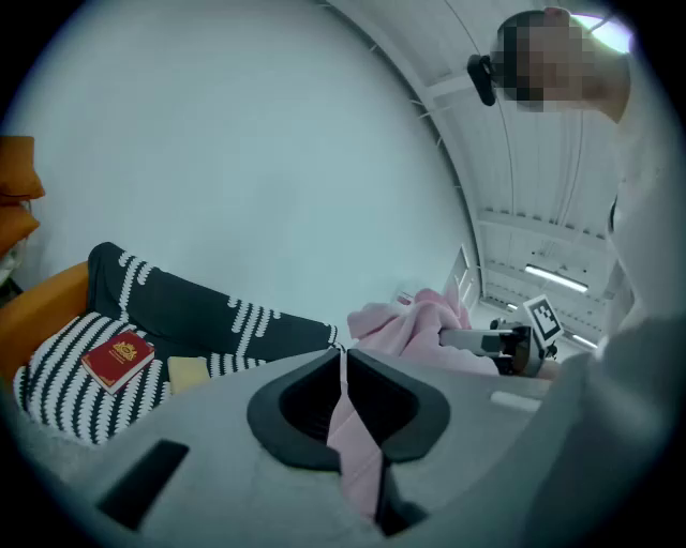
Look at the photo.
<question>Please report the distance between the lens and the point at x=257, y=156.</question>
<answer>66.2 centimetres</answer>
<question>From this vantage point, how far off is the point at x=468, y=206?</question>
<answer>197.3 centimetres</answer>
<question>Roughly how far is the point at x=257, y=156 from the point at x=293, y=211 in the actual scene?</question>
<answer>34.7 centimetres</answer>
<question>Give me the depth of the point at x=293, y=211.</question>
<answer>85.9 centimetres</answer>
